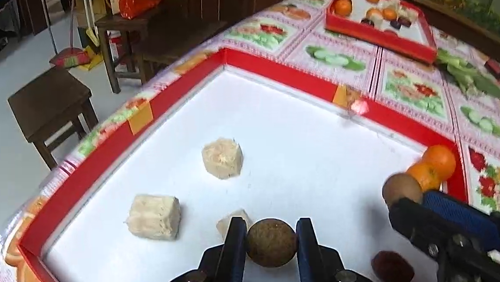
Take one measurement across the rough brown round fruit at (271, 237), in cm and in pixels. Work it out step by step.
Real span ≈ 2.1 cm
Edge pixels: (271, 218), (271, 267)
Span in pixels = 267 - 218 = 49 px
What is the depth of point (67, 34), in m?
1.867
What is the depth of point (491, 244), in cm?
8.6
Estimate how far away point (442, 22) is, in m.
0.915
